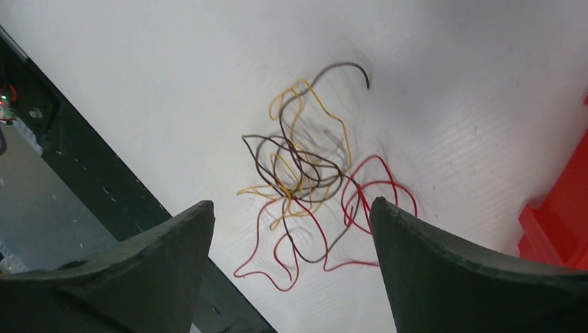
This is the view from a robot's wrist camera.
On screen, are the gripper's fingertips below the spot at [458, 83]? Yes.
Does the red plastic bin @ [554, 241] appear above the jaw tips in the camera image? No.
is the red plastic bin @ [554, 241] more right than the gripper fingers Yes.
